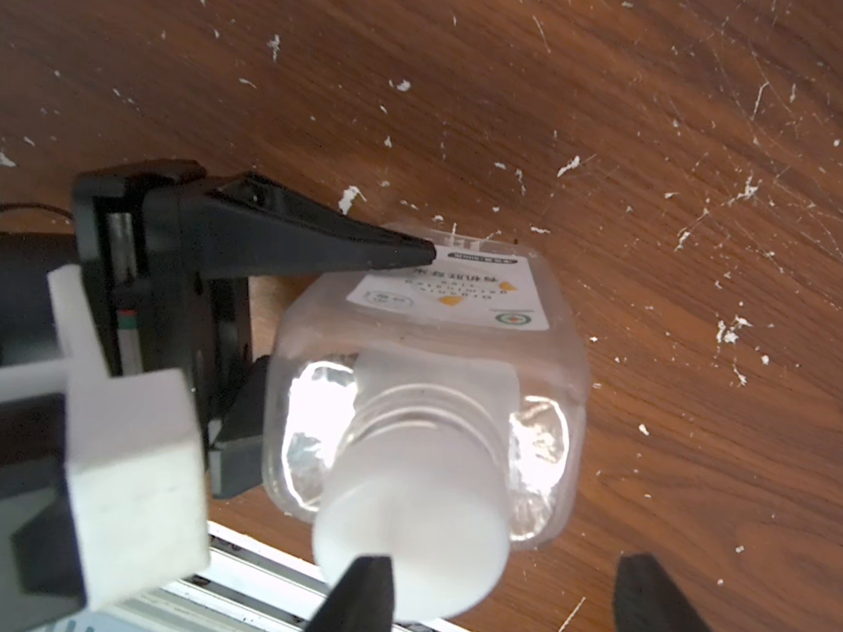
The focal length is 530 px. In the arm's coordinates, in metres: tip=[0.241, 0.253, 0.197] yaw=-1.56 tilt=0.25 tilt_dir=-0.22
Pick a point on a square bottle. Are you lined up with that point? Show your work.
Square bottle: pixel (437, 299)
Spot straight below the gripper: (482, 545)
Gap right in the picture ≈ -0.010 m
Gap up in the picture ≈ 0.030 m
Picture right, in the arm's axes = (cos(yaw), sin(yaw)) = (cos(-1.56), sin(-1.56)) = (0.011, -1.000)
Picture up, in the arm's axes = (-sin(yaw), cos(yaw)) = (1.000, 0.011)
Move = gap right * picture right + gap up * picture up = -0.010 * (0.011, -1.000) + 0.030 * (1.000, 0.011) = (0.030, 0.010) m
Goal = tip + move = (0.241, 0.253) + (0.030, 0.010) = (0.271, 0.263) m
Length of the move = sqrt(0.030^2 + 0.010^2) = 0.032 m
Lined up (within 0.02 m)? 0.032 >= 0.02, so no
